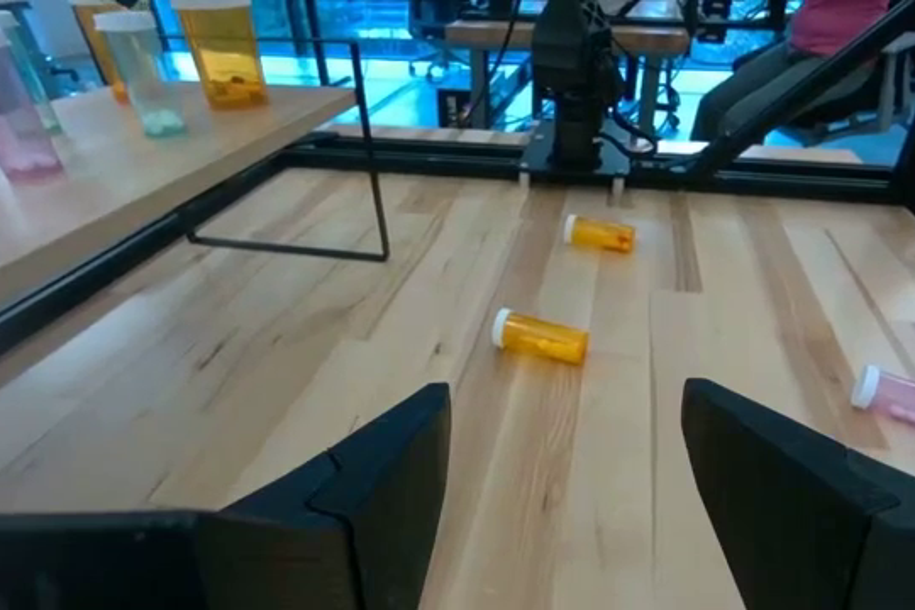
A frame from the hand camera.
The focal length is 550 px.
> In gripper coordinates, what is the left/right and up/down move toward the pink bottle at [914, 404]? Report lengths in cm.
22.3 cm to the right, then 10.5 cm down.
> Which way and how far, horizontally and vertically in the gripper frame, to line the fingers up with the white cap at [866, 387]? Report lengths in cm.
20.1 cm to the right, then 10.0 cm down.
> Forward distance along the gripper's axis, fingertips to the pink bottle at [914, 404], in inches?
7.3 in.
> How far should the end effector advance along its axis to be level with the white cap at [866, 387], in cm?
19.7 cm.
